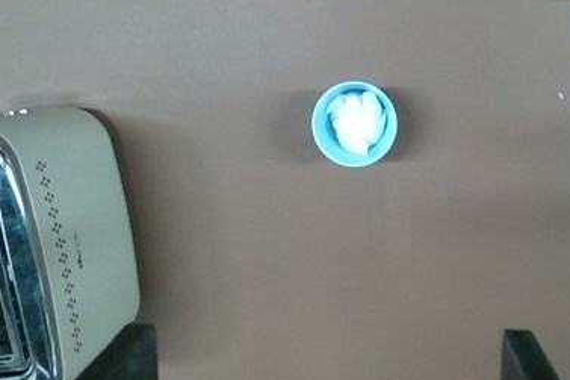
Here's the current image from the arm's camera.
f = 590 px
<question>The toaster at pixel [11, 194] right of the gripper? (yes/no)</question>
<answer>No</answer>
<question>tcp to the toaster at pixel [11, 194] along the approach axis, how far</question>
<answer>Approx. 28.8 cm</answer>
